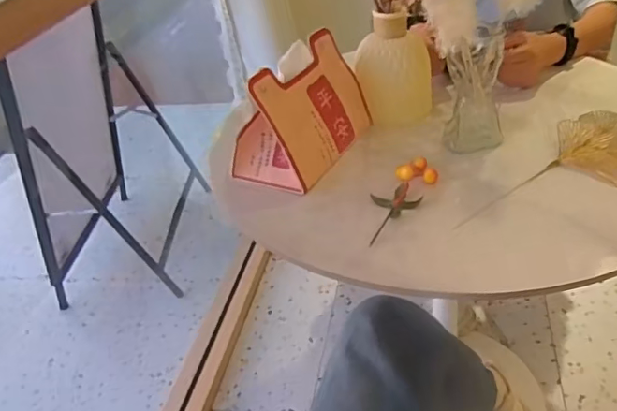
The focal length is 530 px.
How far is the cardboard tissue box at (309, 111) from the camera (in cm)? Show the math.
Endpoints: (231, 172), (359, 83)
Physical span ≈ 20.7 cm
Span in pixels = √((359 − 231)² + (172 − 83)²) = 156 px
Depth = focal length × physical span ÷ span in pixels = 530 × 20.7 ÷ 156 = 70.3 cm
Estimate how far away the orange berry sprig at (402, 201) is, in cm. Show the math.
Endpoints: (369, 243), (438, 174)
Physical span ≈ 11.6 cm
Span in pixels = √((438 − 369)² + (243 − 174)²) = 98 px
Depth = focal length × physical span ÷ span in pixels = 530 × 11.6 ÷ 98 = 62.7 cm
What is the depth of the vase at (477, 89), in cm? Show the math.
Endpoints: (484, 28), (483, 150)
Physical span ≈ 15.8 cm
Span in pixels = √((484 − 483)² + (150 − 28)²) = 122 px
Depth = focal length × physical span ÷ span in pixels = 530 × 15.8 ÷ 122 = 68.6 cm
